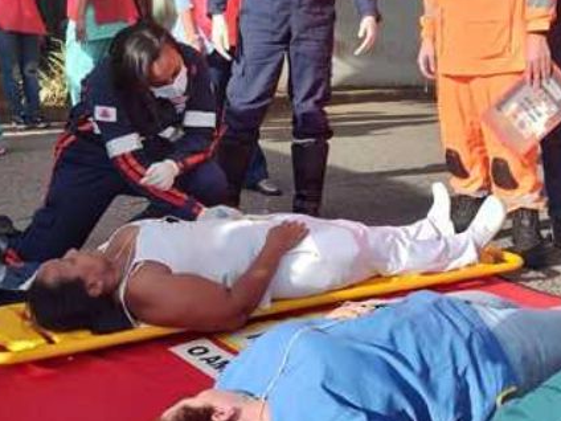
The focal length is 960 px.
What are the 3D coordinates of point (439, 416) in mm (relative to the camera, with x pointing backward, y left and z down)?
(-2514, -415, 535)

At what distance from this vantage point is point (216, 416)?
2456mm

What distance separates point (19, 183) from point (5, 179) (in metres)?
0.19

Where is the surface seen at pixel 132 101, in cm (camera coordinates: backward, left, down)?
(-430, 66, -49)

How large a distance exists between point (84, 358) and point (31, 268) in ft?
3.33

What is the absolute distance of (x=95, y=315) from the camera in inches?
139

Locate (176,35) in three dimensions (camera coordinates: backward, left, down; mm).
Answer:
(-6687, 728, -1229)

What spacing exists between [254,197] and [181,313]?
2.90 metres

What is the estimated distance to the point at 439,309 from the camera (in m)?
2.82

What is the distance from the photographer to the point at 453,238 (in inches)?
166

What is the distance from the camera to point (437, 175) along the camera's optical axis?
7076mm

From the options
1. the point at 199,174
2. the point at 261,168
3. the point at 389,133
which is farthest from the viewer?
the point at 389,133

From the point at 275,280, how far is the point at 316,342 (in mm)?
1281

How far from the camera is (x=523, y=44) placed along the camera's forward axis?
4.47 m

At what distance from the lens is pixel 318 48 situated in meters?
5.01

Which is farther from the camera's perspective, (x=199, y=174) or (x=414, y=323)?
(x=199, y=174)

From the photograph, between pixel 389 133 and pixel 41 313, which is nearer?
pixel 41 313

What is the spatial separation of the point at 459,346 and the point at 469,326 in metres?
0.12

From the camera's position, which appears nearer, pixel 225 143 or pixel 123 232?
pixel 123 232

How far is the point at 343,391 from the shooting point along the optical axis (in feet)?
7.79

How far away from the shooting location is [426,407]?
2516 mm

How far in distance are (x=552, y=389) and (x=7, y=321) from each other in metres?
2.13

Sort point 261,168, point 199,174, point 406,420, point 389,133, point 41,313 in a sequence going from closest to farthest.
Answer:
point 406,420 → point 41,313 → point 199,174 → point 261,168 → point 389,133
